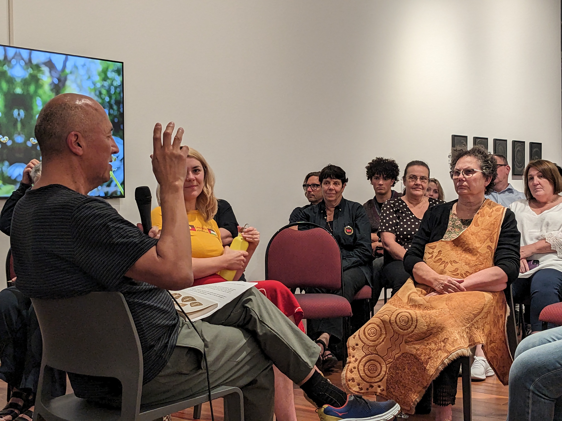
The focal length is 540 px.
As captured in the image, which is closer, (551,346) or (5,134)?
(551,346)

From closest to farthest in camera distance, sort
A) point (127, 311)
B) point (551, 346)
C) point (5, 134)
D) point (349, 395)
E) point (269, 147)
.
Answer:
point (127, 311)
point (551, 346)
point (349, 395)
point (5, 134)
point (269, 147)

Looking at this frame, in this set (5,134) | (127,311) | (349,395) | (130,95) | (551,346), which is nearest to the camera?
(127,311)

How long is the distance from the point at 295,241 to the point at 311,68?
8.66ft

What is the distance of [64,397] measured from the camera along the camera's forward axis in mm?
1605

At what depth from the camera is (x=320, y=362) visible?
300 centimetres

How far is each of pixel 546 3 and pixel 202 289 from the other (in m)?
9.07

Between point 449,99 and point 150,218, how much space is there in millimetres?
6276

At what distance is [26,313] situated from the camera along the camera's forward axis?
2650 millimetres

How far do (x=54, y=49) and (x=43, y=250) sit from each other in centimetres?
300

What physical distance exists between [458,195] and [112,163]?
251 cm

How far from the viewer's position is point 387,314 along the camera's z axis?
2643mm

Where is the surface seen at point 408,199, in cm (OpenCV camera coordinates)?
(98, -8, 418)

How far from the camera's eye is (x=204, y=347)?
5.23 ft

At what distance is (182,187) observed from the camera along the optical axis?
1.45 m

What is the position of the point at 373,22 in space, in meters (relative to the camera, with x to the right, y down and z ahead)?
(1.09, -2.22, 6.39)

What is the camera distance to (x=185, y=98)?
4.64m

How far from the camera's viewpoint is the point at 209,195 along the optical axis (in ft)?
9.62

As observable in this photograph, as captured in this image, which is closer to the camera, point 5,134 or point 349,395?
point 349,395

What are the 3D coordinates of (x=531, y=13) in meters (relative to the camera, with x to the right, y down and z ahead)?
(3.98, -3.14, 8.62)

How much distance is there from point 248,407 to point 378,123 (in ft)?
16.9

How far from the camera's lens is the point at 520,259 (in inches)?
139

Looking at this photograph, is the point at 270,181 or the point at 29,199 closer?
the point at 29,199
